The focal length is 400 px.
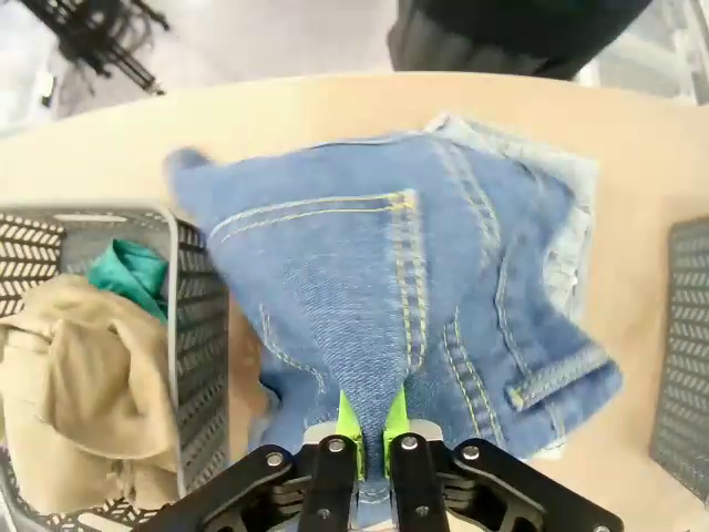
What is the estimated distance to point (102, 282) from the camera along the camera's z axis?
0.319 m

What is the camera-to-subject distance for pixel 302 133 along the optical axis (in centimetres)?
34.8

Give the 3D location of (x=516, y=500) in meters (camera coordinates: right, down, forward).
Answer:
(0.039, 0.056, 0.079)

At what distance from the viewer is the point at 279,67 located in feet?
4.015

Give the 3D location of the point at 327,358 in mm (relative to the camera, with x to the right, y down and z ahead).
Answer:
(-9, 30, 129)

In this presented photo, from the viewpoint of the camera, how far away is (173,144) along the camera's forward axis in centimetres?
35.3

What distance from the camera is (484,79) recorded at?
34.0cm

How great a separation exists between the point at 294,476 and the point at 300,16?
57.99 inches

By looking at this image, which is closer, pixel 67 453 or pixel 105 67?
pixel 67 453

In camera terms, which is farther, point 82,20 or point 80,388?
point 82,20

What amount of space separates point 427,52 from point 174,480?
1.982 ft

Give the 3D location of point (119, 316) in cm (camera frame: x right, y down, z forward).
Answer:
(-16.7, 3.5, 25.1)

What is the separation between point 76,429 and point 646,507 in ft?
1.952

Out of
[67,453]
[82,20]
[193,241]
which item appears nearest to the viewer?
[67,453]

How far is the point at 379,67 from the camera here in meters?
1.212

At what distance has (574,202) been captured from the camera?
31.1 centimetres

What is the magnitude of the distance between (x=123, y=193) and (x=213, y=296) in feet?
0.526

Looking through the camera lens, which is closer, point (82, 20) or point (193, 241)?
point (193, 241)

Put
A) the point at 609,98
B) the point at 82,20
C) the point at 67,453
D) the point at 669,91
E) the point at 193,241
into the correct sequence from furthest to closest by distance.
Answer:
the point at 82,20, the point at 669,91, the point at 609,98, the point at 193,241, the point at 67,453

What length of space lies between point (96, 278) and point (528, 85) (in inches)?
17.73

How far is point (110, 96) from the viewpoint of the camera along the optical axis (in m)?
1.259

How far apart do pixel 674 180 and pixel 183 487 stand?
1.769 ft

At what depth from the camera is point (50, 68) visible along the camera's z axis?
1163mm
